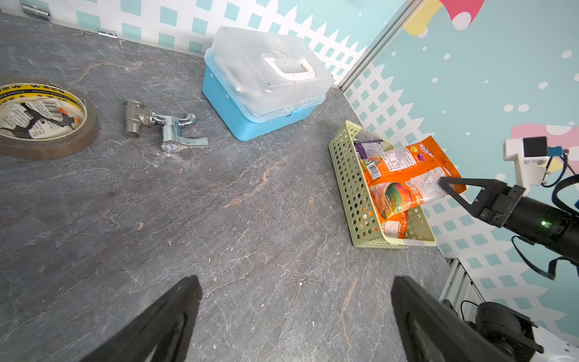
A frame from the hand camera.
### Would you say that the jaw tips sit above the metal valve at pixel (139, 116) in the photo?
no

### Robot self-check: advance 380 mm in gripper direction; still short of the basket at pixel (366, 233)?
no

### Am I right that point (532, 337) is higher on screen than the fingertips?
no

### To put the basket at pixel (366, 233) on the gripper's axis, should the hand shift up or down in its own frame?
down

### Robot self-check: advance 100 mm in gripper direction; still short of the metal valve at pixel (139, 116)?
yes

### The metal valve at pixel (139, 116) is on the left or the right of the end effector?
left

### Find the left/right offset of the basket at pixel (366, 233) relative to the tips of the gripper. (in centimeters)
right: 15.0 cm

